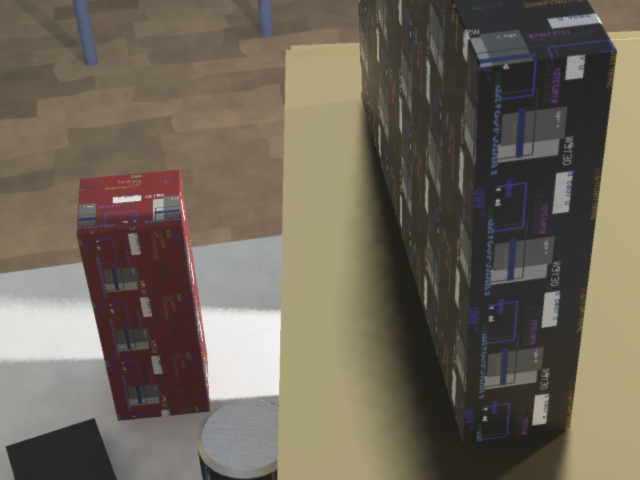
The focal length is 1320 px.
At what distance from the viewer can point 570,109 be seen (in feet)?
1.663

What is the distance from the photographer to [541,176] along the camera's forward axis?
527mm

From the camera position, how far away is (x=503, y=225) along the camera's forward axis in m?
0.541

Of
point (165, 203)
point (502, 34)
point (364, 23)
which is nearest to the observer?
point (502, 34)

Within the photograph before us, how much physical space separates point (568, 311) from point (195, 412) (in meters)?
0.586

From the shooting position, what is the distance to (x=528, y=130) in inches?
20.10

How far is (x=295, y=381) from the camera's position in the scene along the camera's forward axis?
66.6 cm

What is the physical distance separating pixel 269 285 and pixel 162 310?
0.212m

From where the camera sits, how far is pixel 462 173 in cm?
54.6

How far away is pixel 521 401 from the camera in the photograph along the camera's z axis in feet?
2.024

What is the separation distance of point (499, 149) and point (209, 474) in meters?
0.499

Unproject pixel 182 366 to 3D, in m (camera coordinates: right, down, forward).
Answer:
(-0.112, 0.103, 1.076)

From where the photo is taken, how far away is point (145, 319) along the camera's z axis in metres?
1.037

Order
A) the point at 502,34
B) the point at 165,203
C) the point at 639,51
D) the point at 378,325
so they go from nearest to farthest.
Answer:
the point at 502,34, the point at 378,325, the point at 639,51, the point at 165,203

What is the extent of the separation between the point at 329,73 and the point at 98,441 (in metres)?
0.386

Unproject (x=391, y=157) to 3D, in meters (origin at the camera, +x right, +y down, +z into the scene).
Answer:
(0.040, -0.047, 0.745)

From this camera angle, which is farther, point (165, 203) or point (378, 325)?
point (165, 203)

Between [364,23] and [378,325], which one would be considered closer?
[378,325]

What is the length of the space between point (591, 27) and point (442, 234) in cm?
14.3

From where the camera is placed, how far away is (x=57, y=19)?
292.4 centimetres

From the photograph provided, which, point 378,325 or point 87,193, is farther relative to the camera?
point 87,193

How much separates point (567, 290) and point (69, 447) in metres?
0.600

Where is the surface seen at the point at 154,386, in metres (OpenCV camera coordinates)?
(-0.137, 0.121, 1.089)
